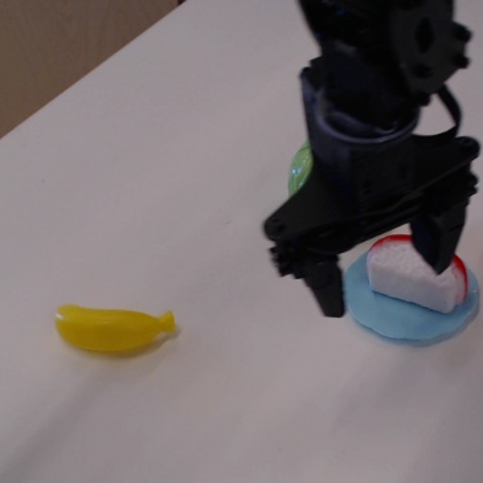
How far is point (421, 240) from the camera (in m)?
0.393
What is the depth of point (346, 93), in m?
0.288
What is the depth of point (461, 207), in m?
0.355
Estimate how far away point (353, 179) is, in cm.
31.5
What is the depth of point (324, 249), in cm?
34.6
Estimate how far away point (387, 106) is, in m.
0.284
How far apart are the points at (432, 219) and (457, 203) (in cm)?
1.8
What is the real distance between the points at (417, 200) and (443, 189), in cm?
1.2
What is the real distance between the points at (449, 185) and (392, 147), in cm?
5.4
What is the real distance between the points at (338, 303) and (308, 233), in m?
0.045
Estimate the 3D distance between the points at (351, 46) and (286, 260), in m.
0.104
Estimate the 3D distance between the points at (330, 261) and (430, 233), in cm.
6.0
